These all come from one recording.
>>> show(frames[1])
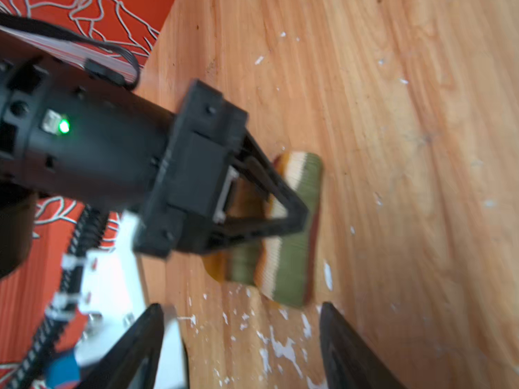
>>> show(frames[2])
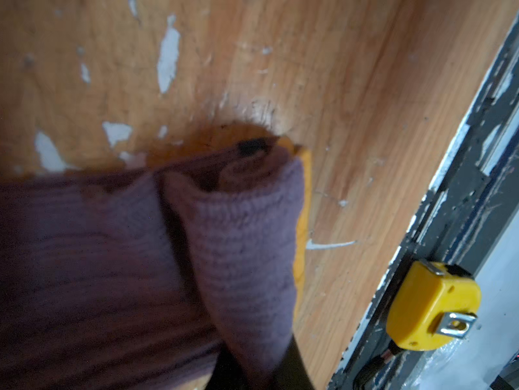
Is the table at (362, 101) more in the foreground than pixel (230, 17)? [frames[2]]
No
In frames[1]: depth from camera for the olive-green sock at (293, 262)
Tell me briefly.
6.4 inches or so.
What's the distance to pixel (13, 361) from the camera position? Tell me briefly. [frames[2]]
2.6 inches, roughly.
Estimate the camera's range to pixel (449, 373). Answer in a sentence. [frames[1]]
Its depth is about 4.7 inches.
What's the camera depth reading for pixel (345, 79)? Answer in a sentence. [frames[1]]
The depth is 6.3 inches.
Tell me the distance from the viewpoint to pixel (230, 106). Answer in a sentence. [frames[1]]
The depth is 3.8 inches.
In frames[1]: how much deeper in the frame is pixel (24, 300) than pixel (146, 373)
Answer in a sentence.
It's 14.9 inches deeper.
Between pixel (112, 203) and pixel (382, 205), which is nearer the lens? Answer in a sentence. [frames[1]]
Pixel (112, 203) is in front.
